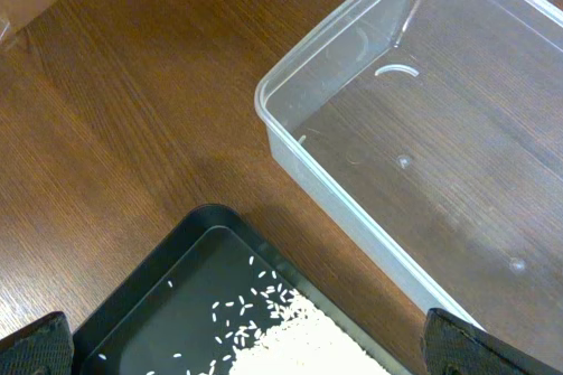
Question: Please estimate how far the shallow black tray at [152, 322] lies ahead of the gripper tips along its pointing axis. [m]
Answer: ~0.146 m

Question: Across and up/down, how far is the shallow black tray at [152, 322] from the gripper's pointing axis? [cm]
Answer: 7.7 cm to the left / 14.2 cm down

